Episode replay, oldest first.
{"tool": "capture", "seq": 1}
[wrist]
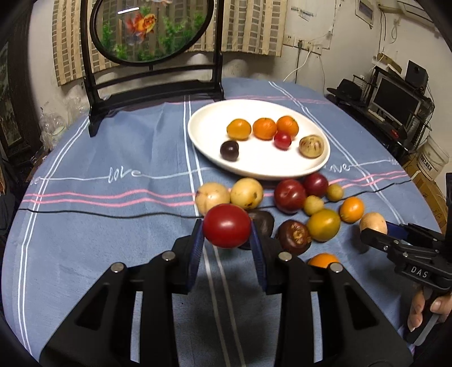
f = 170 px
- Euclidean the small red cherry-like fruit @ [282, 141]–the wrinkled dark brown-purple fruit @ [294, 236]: 6.6 in
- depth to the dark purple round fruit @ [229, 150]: 9.6 in
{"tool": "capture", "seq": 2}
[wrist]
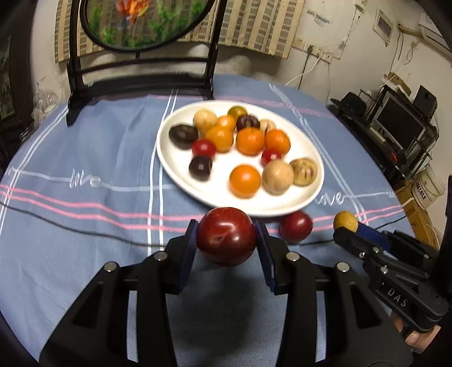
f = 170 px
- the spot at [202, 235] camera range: 4.2 in
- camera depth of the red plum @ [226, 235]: 4.0 in
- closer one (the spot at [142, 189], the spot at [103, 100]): The spot at [142, 189]
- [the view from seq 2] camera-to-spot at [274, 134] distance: 10.0 in
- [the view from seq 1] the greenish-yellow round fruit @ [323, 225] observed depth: 6.4 in
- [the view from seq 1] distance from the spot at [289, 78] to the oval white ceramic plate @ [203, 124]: 40.7 in
